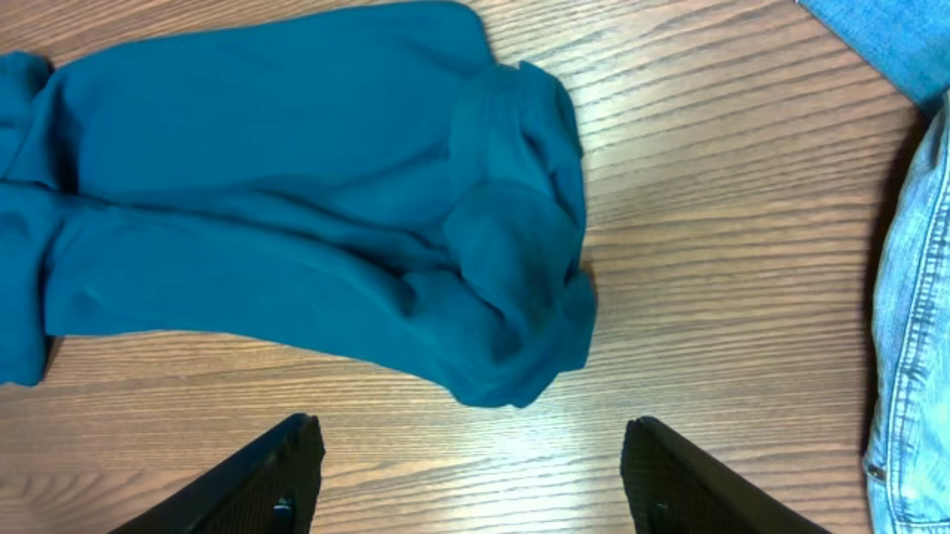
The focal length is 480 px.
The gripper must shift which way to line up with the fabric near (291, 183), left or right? The fabric near (291, 183)? left.
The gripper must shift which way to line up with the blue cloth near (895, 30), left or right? The blue cloth near (895, 30)? right.
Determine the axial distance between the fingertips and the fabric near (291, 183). 10.7 in or so.
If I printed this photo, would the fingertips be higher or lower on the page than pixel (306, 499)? In the photo, the fingertips appear higher than pixel (306, 499).
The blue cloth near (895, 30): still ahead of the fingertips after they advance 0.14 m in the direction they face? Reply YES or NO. YES.
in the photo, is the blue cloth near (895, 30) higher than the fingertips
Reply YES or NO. YES.
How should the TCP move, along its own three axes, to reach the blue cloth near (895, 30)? It's 9.0 in right, 3.1 in up and 8.5 in forward in the gripper's frame.
